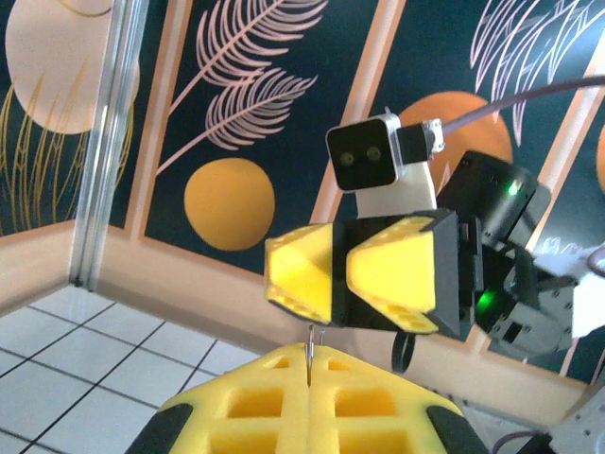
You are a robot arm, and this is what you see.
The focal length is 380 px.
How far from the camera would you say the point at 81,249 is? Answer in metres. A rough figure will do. Somewhere near 0.74 metres.
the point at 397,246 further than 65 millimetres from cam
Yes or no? Yes.
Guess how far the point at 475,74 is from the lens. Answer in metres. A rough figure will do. 0.61 metres from the camera.
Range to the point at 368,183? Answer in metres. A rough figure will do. 0.23 metres from the camera.
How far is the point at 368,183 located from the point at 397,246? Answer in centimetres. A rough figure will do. approx 9 centimetres
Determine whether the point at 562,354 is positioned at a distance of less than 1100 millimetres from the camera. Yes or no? Yes.
